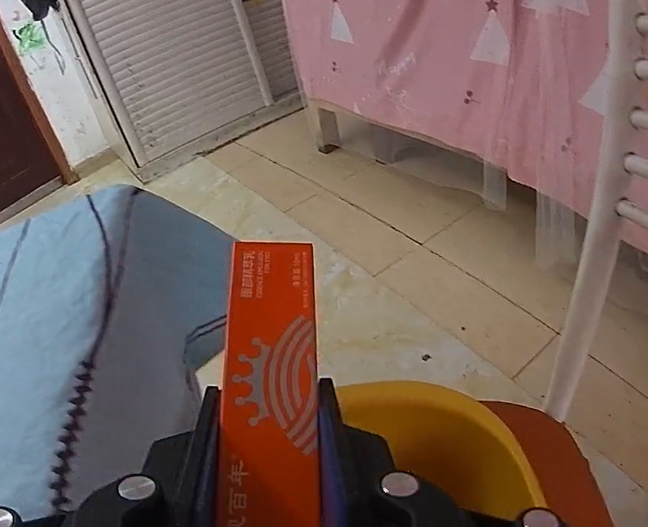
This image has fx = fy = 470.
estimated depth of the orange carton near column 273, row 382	0.11 m
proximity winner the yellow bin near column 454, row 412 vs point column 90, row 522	Point column 90, row 522
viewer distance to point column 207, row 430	0.10 m
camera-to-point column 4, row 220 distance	2.28 m
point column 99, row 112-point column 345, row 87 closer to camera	Point column 345, row 87
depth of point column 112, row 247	0.25 m
